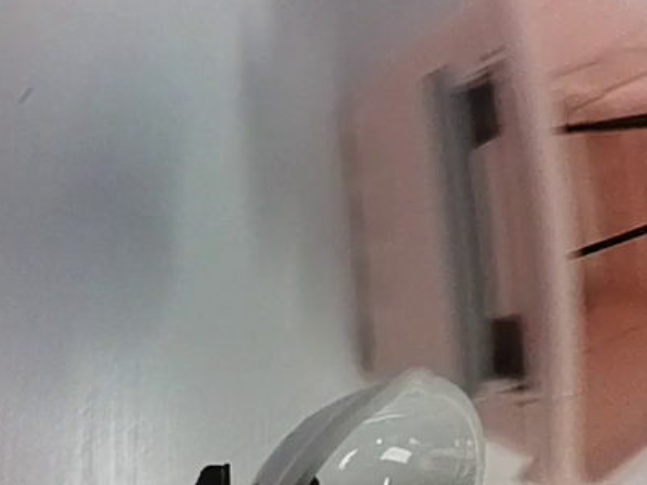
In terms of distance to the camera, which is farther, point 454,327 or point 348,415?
point 454,327

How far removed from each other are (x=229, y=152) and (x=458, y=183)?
11.4cm

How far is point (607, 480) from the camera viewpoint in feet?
0.58

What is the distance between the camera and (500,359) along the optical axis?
188mm

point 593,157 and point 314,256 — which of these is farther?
point 593,157

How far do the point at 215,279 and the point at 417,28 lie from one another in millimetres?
206

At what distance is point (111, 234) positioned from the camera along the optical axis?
0.750ft

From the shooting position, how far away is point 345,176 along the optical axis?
0.29 m

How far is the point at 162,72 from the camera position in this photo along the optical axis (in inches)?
9.59

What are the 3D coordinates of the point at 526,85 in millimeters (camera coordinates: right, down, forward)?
(66, -49, 161)

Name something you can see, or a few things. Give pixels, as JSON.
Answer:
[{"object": "clear funnel", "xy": [375, 472]}]

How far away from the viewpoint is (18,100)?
208 mm

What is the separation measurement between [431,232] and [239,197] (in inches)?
3.72

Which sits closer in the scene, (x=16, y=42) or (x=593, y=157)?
(x=16, y=42)

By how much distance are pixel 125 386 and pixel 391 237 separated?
0.14 meters

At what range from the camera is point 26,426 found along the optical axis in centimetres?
20.4

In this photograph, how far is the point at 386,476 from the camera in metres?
0.12

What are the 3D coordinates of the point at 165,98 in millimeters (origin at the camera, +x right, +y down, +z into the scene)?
(-74, -68, 244)
